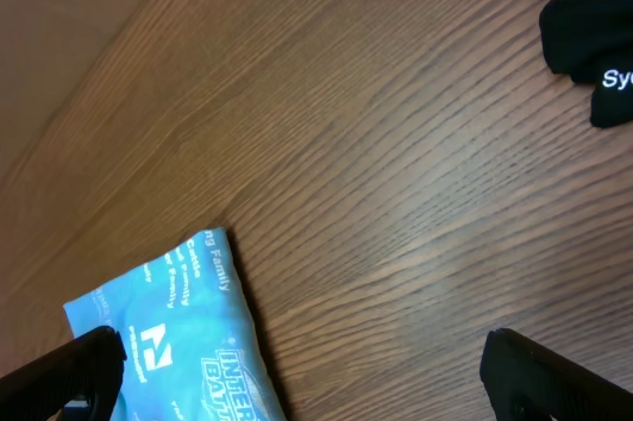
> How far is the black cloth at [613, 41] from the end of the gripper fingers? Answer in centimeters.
23.6 centimeters
